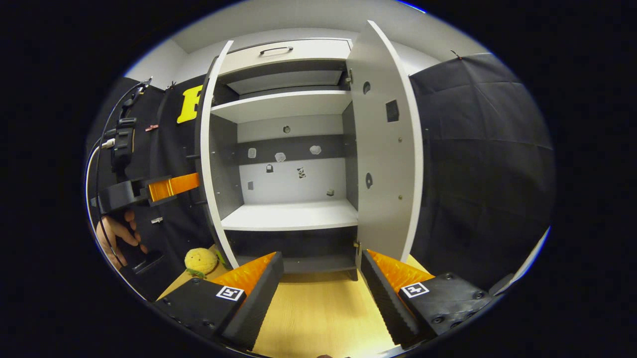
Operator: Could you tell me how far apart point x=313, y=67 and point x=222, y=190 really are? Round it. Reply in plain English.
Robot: Between point x=313, y=67 and point x=222, y=190, the distance is 67 centimetres.
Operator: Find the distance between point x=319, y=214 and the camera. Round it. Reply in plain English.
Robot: Point x=319, y=214 lies at roughly 58 centimetres from the camera.
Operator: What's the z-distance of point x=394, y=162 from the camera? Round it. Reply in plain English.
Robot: The z-distance from the camera to point x=394, y=162 is 25 centimetres.
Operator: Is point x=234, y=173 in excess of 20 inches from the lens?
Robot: yes
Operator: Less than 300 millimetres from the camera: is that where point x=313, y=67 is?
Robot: no
